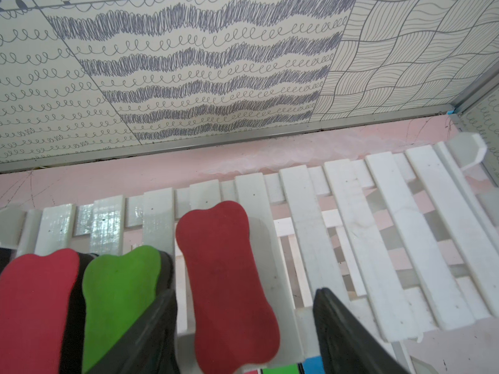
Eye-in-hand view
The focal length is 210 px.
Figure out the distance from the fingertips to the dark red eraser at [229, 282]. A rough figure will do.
1cm
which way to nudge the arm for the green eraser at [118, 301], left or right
left
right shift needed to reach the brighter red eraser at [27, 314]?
no
